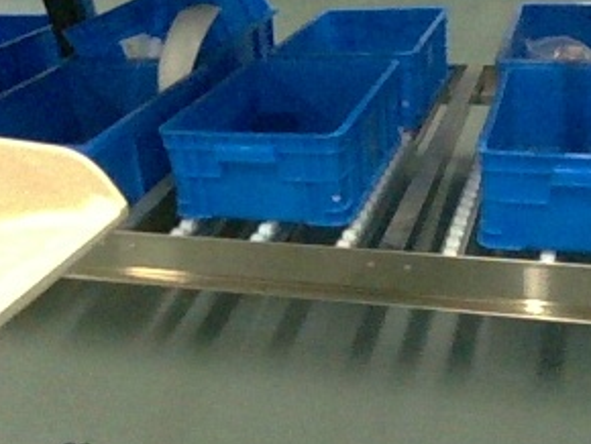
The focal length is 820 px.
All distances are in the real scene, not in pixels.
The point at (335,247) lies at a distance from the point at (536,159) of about 0.33 meters.
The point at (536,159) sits 1.14 meters from the camera.
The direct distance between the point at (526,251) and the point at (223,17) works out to 0.95 meters.
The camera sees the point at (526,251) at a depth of 1.26 meters.
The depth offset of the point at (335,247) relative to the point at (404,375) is -0.26 meters.
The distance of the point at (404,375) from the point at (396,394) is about 0.05 meters.
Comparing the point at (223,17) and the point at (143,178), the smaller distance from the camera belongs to the point at (143,178).
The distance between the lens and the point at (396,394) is 1.47 meters.
